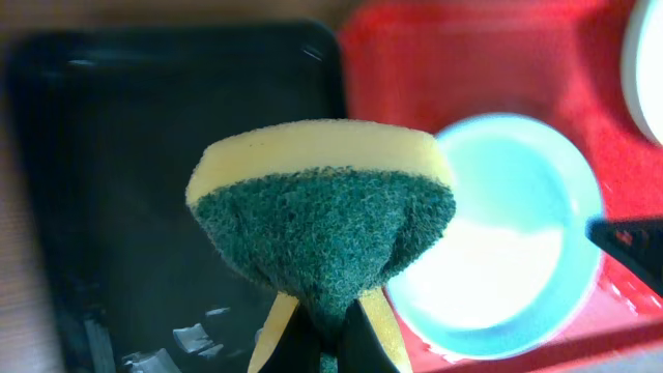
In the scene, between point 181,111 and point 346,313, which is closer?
point 346,313

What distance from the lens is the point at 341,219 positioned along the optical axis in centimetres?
6.2

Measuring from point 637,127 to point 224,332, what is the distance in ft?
1.256

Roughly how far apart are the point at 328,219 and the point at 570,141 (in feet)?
0.990

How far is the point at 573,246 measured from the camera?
28.3 centimetres

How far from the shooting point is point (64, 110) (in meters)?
0.210

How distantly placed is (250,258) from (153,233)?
189 millimetres

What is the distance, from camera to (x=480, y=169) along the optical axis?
0.264 meters

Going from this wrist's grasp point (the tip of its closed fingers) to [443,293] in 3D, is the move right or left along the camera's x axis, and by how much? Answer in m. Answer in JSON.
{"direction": "right", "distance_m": 0.090}

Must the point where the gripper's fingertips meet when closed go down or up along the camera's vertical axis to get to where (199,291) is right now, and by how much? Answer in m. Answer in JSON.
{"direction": "down", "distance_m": 0.040}

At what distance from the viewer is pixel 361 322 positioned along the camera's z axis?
0.234 ft

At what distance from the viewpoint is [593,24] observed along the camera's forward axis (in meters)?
0.276

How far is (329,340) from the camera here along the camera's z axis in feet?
0.238

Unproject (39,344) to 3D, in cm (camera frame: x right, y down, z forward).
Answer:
(-19.5, 10.5, 22.2)

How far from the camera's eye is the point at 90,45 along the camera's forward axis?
0.624ft

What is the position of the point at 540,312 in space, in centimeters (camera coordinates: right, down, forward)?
(17.6, 10.6, 28.1)

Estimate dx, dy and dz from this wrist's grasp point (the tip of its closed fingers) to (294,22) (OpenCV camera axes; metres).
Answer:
(-0.021, -0.130, 0.099)

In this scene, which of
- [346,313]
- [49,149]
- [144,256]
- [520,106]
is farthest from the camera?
[520,106]

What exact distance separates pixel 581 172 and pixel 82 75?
37.6 cm

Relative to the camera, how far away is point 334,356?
0.074 m

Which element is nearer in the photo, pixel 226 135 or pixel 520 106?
pixel 226 135

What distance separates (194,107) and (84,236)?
111 millimetres

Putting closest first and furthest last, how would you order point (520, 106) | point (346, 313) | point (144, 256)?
point (346, 313) < point (144, 256) < point (520, 106)

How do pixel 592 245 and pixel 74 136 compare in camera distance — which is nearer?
pixel 74 136

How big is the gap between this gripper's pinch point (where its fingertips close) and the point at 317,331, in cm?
2.4

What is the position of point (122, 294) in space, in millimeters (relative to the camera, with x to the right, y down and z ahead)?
(-142, 73, 226)

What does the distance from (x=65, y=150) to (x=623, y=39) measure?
0.433 meters
